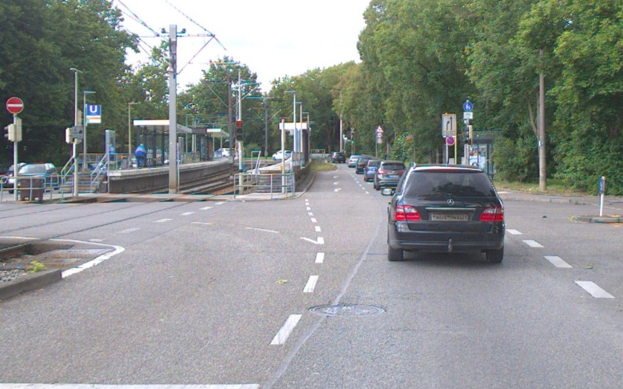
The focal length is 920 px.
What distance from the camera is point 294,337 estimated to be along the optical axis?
8.21 meters

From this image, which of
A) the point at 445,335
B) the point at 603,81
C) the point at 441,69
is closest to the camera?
the point at 445,335

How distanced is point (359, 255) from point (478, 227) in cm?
287

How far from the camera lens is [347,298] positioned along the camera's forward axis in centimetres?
1055

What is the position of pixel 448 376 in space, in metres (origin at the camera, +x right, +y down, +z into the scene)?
(1.00, 1.26, 6.72)

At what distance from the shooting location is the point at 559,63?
1505 inches

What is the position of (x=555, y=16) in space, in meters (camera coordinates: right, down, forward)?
(9.92, -6.90, 36.77)

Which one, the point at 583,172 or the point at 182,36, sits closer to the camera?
the point at 583,172

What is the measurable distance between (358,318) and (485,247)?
410 centimetres

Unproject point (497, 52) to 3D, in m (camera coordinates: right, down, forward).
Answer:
(9.04, -6.56, 44.10)

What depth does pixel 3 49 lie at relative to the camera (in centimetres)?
6609

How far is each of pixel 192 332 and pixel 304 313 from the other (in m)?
1.42

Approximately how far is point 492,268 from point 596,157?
26045mm

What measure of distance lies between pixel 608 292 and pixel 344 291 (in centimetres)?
325

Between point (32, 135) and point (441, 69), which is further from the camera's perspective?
point (32, 135)

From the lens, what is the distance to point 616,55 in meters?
34.1

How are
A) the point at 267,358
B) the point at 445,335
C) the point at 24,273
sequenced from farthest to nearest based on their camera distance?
the point at 24,273 → the point at 445,335 → the point at 267,358

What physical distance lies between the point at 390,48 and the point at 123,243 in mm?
50125

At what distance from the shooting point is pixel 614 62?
3410cm

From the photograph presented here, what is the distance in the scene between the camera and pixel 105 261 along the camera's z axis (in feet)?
46.6

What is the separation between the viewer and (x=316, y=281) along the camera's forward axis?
11.9m

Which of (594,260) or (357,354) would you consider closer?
(357,354)

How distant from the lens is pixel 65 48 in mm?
79747
